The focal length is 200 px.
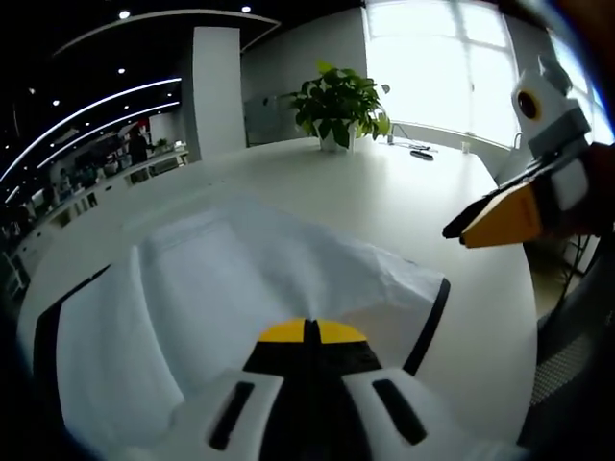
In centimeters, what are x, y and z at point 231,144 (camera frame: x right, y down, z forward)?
(-111.2, -120.8, 253.0)

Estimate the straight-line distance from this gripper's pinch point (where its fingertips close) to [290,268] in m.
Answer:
0.060

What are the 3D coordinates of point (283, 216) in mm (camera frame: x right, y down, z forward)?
(-33, -17, 256)

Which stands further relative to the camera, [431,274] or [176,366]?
[431,274]

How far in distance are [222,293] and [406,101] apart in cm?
240.4

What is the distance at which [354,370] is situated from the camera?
2.48 inches

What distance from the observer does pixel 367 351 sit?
0.251 feet

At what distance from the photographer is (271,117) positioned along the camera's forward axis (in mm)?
2810

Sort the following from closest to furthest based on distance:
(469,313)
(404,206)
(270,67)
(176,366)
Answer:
(176,366) → (469,313) → (404,206) → (270,67)

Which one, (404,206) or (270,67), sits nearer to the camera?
(404,206)

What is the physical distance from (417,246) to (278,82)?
3433 mm

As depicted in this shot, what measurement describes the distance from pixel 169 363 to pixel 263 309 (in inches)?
3.12

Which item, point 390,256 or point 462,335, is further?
point 390,256

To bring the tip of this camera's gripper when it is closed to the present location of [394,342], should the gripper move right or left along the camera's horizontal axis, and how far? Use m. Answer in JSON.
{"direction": "right", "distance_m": 0.047}

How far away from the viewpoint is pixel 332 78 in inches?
22.99

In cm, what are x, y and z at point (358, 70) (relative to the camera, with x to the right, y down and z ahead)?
(59.2, -192.5, 183.1)

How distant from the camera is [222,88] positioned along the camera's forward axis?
81.28 inches

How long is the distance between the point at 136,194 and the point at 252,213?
55.4 cm

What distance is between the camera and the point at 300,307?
130 millimetres

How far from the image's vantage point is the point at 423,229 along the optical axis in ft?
0.750

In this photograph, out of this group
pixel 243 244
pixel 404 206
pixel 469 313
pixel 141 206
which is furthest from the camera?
pixel 141 206

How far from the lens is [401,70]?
153.9 cm

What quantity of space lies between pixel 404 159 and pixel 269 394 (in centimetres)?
72.4

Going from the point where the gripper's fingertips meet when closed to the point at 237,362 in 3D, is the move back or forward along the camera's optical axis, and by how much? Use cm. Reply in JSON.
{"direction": "back", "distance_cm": 2.2}

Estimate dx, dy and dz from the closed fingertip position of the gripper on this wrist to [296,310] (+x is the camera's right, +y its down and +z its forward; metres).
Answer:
(-0.012, -0.005, 0.012)

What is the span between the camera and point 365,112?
571 millimetres

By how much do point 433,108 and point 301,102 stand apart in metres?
1.779
